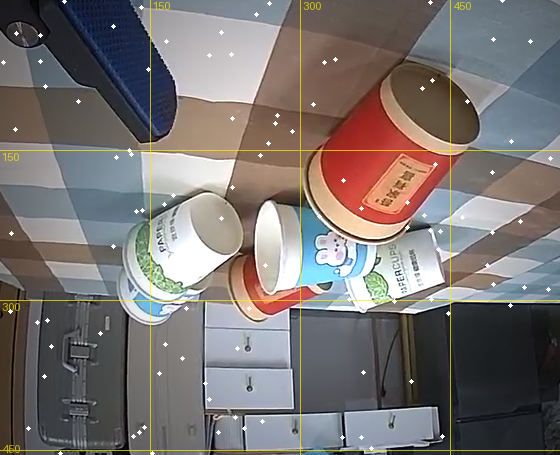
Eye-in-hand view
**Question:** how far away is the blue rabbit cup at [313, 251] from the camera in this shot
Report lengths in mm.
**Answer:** 364 mm

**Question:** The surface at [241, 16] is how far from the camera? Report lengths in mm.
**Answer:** 209 mm

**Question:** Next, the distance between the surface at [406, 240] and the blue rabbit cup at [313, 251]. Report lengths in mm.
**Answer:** 108 mm

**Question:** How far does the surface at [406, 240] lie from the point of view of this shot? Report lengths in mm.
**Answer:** 426 mm

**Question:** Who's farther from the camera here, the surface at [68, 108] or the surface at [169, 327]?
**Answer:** the surface at [169, 327]

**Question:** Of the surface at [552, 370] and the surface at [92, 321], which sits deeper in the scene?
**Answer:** the surface at [552, 370]

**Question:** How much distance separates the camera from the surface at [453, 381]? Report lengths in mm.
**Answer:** 1937 mm

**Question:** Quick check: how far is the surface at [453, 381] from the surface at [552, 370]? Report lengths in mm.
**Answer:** 716 mm

